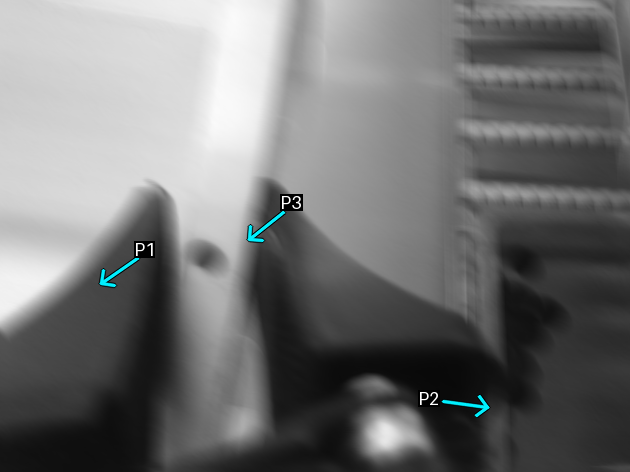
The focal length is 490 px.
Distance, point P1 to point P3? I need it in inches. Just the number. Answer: 1.3
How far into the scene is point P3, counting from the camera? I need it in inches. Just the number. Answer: 4.0
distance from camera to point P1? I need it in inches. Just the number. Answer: 2.9
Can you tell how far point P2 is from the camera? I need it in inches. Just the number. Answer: 2.6
